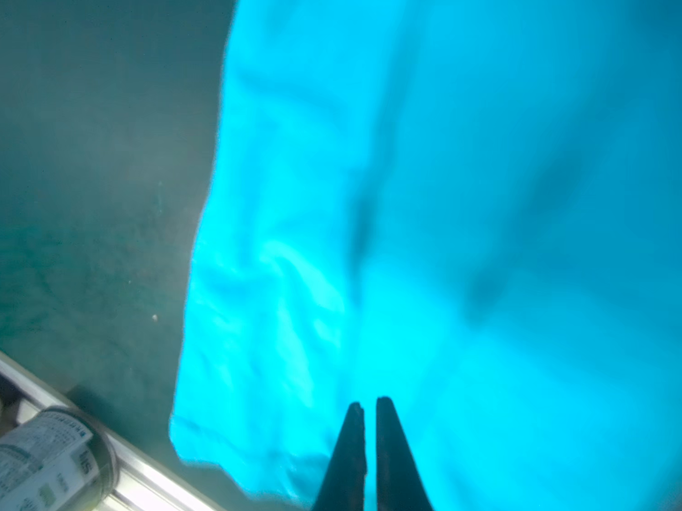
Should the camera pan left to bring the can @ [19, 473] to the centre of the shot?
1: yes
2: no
1: yes
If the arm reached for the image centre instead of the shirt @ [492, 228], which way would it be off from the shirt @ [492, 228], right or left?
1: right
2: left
2: left
